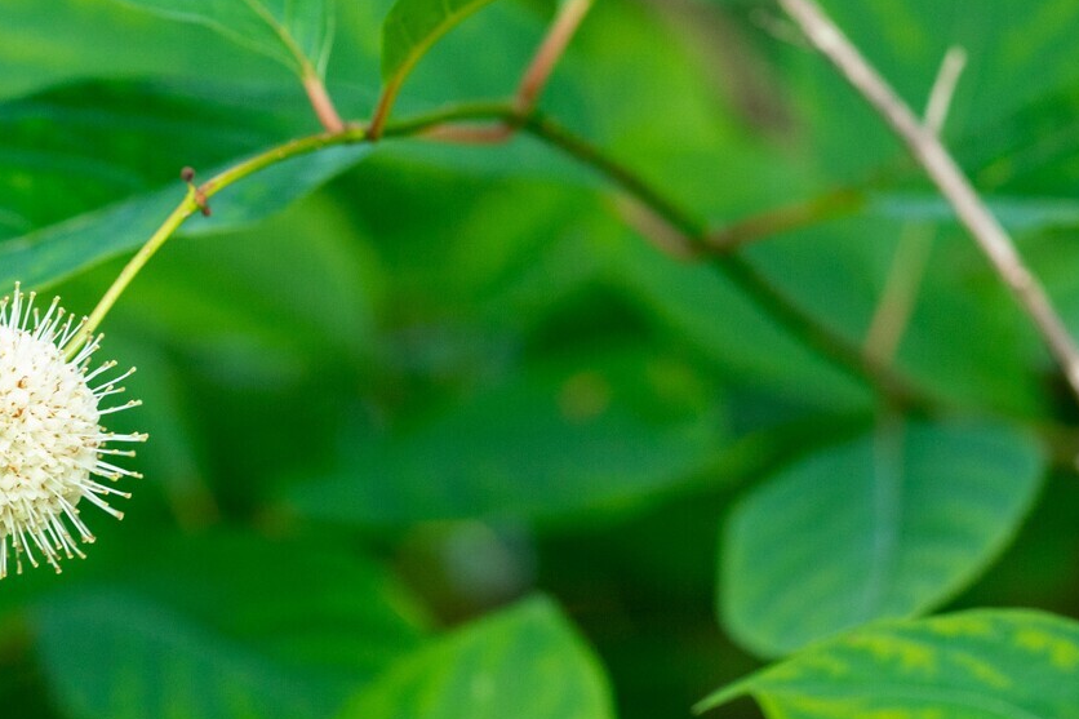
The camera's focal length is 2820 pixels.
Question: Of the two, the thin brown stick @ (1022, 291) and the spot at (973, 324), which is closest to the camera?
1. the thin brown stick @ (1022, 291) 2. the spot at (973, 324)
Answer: 1

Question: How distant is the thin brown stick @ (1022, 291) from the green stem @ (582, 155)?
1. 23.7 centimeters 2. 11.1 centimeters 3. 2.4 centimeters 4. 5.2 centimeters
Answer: 4

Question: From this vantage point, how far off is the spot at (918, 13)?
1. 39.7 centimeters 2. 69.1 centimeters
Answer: 1

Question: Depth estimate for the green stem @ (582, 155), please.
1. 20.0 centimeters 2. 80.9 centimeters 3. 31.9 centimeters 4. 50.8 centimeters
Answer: 3

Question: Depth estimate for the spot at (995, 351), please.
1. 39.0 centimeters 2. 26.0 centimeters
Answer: 1

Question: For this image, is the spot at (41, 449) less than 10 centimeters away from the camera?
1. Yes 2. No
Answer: 2

